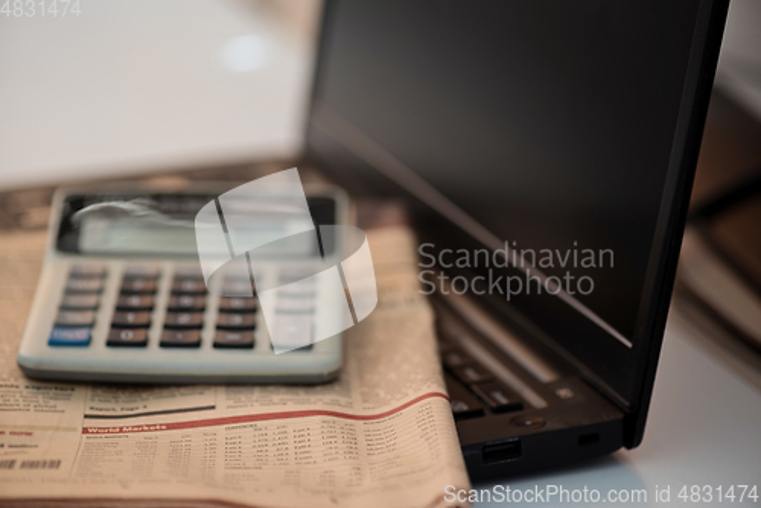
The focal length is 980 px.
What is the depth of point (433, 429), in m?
0.295
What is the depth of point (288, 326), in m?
0.330
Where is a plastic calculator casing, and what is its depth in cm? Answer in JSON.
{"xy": [152, 352], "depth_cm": 31.8}
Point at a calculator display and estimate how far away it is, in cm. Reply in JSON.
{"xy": [163, 224], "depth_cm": 36.0}
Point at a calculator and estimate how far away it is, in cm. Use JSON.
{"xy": [168, 295], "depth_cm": 33.6}
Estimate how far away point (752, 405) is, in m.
0.339
